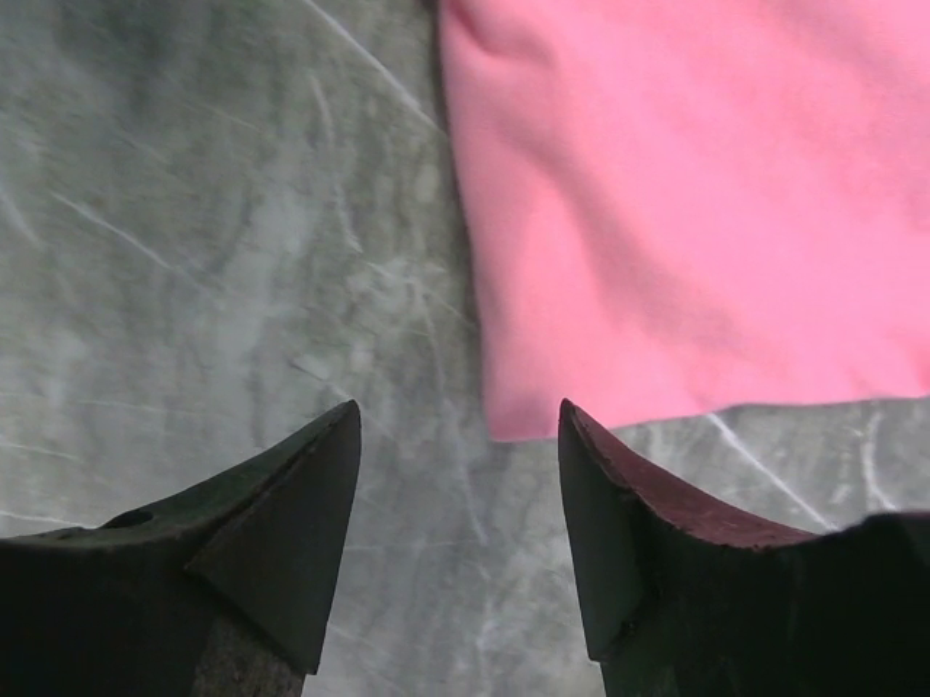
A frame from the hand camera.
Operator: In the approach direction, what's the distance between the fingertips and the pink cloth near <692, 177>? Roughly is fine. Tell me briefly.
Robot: 2 inches more.
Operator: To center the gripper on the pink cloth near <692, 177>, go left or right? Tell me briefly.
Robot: Right, I think.
